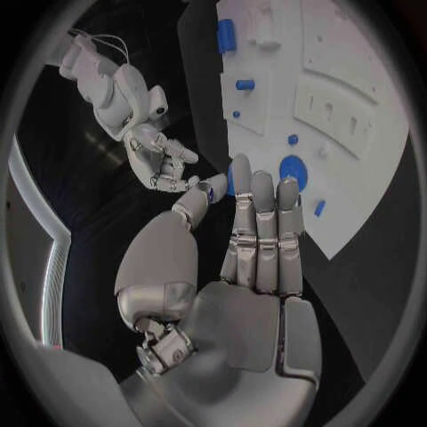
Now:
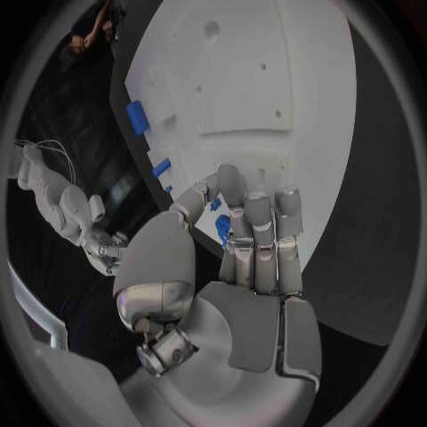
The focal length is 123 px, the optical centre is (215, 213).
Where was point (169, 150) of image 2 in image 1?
[257, 73]
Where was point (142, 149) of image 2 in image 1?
[209, 74]
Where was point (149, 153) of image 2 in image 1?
[221, 75]
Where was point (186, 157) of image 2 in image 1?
[275, 84]
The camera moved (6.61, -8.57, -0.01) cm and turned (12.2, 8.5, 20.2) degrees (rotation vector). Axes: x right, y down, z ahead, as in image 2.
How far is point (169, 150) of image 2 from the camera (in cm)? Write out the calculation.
Same point in image 1: (257, 73)
Lens distortion: too large to triangulate
Depth ≈ 19.8 cm
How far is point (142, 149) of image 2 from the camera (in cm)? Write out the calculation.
Same point in image 1: (209, 74)
Lens distortion: too large to triangulate
Depth ≈ 35.2 cm
